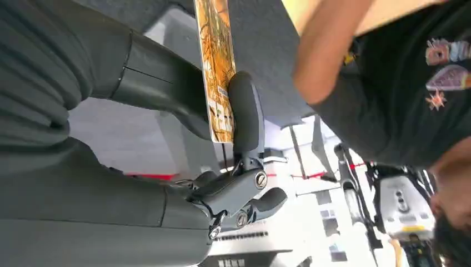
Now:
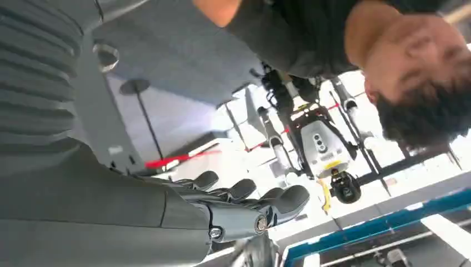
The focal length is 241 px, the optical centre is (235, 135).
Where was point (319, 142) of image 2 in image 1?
[401, 200]
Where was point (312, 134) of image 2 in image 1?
[394, 189]
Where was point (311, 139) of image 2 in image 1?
[391, 195]
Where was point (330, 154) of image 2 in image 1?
[411, 217]
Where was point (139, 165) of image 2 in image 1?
hidden
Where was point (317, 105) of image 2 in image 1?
hidden
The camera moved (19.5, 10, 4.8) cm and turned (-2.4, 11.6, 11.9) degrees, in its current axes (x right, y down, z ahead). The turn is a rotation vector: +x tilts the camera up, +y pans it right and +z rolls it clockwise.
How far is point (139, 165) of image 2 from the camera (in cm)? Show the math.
In image 1: hidden, so can't triangulate
Depth by eye ≈ 112.2 cm
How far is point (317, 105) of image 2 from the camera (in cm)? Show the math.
In image 1: hidden, so can't triangulate
Depth by eye ≈ 173.5 cm
